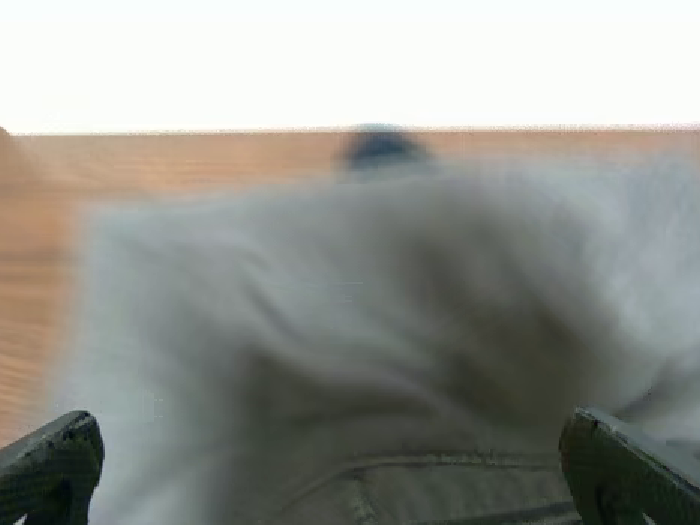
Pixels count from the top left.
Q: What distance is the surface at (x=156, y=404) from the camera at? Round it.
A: Somewhere near 17 centimeters.
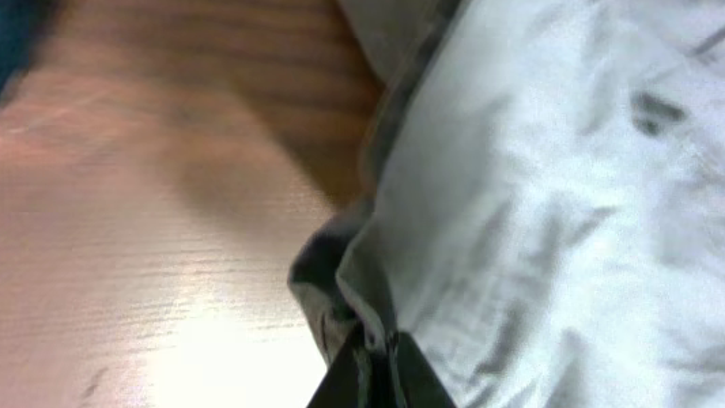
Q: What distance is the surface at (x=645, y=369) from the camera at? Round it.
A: Somewhere near 23 centimeters.
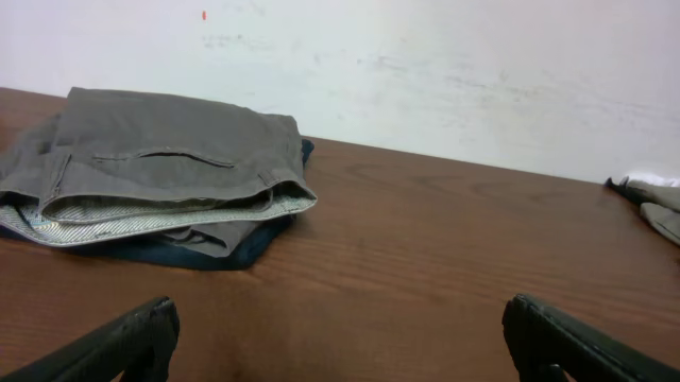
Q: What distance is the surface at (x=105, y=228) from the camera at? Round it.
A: Somewhere near 26 centimeters.
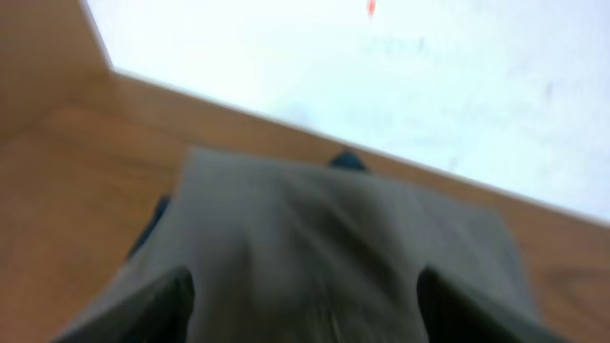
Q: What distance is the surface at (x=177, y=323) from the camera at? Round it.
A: Somewhere near 8 centimeters.
